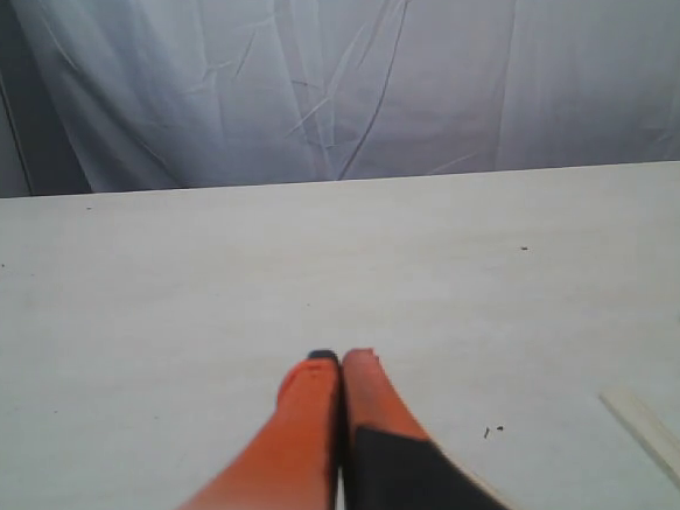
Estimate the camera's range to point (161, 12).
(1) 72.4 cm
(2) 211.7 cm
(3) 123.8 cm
1
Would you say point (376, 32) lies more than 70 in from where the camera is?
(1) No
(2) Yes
1
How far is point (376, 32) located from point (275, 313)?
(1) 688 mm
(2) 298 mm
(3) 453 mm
3
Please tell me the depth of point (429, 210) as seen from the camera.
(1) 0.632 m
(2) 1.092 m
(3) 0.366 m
1
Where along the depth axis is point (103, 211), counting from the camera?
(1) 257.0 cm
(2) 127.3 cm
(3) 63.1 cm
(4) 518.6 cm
3
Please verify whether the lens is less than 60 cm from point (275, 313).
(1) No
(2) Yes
2
